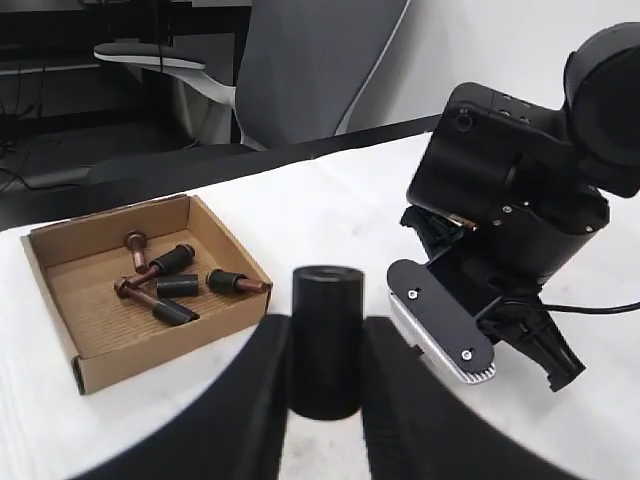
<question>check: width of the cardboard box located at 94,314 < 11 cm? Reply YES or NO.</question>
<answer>NO</answer>
